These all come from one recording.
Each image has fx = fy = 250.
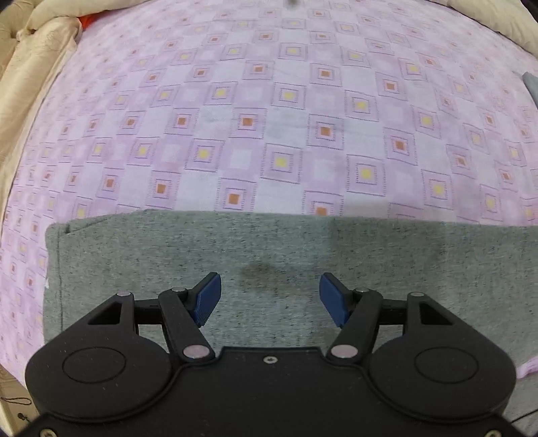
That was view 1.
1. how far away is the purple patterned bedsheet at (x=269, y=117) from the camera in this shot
The purple patterned bedsheet at (x=269, y=117) sits about 26.4 cm away.
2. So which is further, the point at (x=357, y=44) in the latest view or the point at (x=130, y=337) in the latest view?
The more distant is the point at (x=357, y=44) in the latest view.
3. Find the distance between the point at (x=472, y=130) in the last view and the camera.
Approximately 23.2 cm.
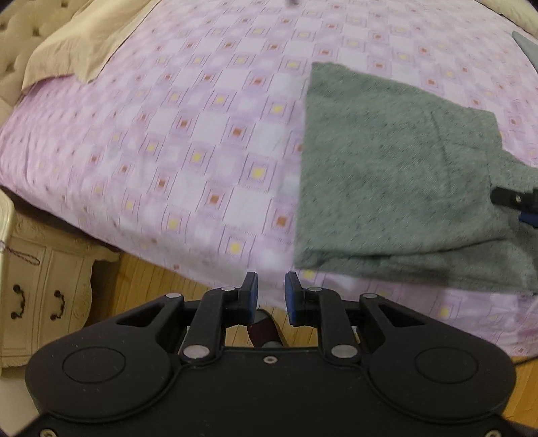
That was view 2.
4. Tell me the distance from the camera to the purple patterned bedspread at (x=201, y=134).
26.5 cm or so.
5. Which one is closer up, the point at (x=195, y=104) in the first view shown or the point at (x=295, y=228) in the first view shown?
Closer: the point at (x=295, y=228) in the first view shown
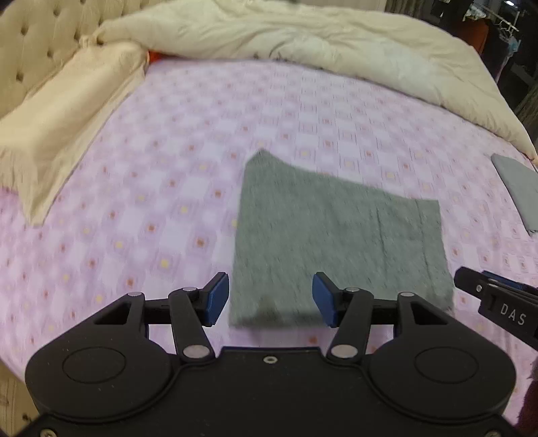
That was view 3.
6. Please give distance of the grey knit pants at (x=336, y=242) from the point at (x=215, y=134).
I'd say 28.8 cm.
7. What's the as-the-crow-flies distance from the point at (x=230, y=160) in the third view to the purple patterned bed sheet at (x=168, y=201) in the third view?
approx 12.1 cm
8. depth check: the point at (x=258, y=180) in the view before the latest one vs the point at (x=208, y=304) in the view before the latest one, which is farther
The point at (x=258, y=180) in the view before the latest one is farther.
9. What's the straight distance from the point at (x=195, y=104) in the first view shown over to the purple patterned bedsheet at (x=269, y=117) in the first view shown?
Approximately 10.0 cm.
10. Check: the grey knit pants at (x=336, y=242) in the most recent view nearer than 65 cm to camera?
yes
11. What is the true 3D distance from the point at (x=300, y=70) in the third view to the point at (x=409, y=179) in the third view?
Around 43.8 cm.
